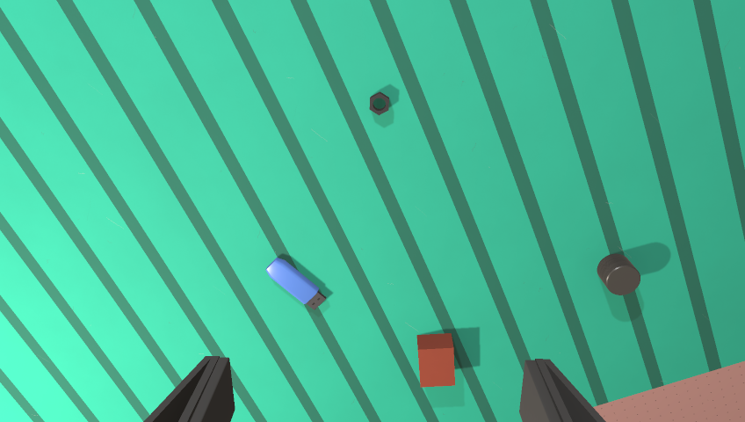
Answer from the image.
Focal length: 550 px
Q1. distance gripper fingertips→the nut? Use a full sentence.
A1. The straight-line distance between the gripper tips and the nut is 27.3cm.

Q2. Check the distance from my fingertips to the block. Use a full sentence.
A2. The gap from the gripper tips to the block is around 32.3cm.

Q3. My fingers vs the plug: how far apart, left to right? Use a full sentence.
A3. The lateral shift required before the jaws line up with the plug is 6.5cm to the left.

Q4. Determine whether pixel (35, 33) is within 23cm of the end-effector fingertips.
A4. No.

